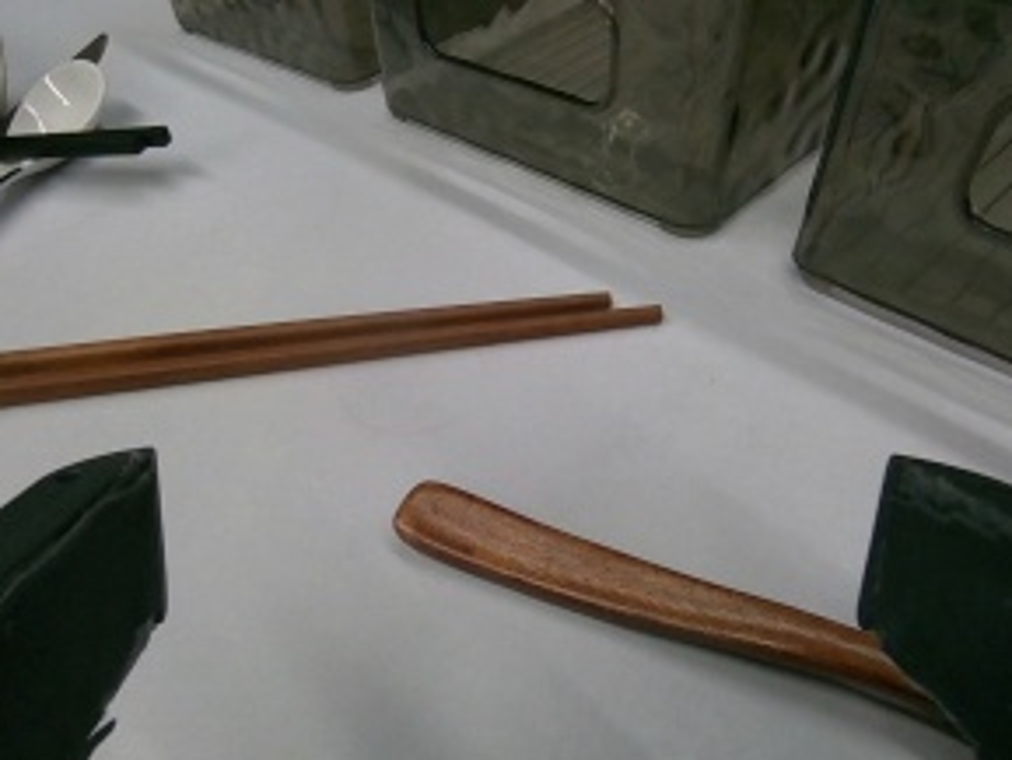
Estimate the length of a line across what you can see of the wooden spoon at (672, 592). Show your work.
Real span ≈ 1.3 cm
Edge pixels: (659, 631), (680, 572)
Span in the image = √((680 - 659)² + (631 - 572)²) = 63 px
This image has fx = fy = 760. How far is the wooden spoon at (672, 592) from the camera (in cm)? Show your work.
Distance from the camera = focal length · real span / span in the image = 760 · 1.3 / 63 = 15.7 cm
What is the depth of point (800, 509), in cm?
16.1
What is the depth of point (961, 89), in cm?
15.3
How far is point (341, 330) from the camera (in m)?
0.214
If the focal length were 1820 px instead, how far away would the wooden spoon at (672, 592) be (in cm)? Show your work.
Distance from the camera = focal length · real span / span in the image = 1820 · 1.3 / 63 = 37.6 cm
